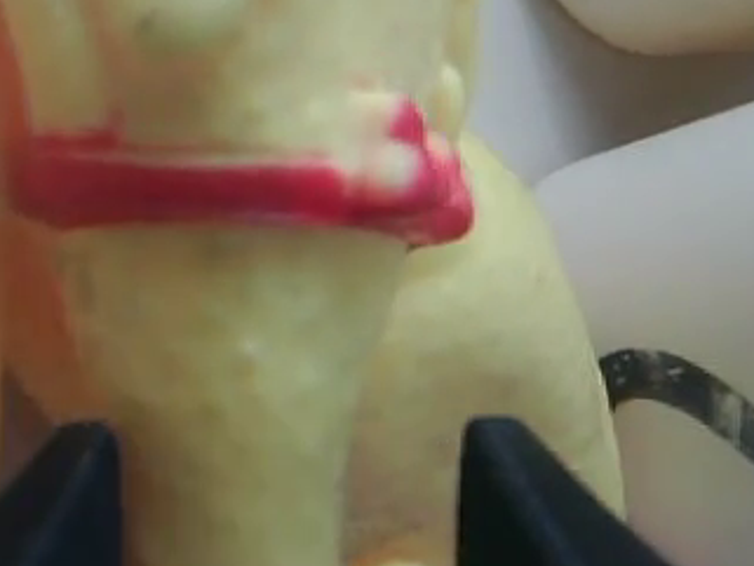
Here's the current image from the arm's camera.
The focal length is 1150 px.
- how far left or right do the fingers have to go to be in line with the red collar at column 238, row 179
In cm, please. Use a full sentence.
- The left/right gap between the gripper fingers and the red collar at column 238, row 179 measures 0.6 centimetres left.
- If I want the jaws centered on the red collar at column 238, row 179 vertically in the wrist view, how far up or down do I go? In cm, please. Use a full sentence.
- In the gripper frame, the vertical correction needed to align with the red collar at column 238, row 179 is 3.8 centimetres up.
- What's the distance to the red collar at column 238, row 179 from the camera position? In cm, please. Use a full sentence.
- From where the picture was taken, the red collar at column 238, row 179 is about 10.4 centimetres away.
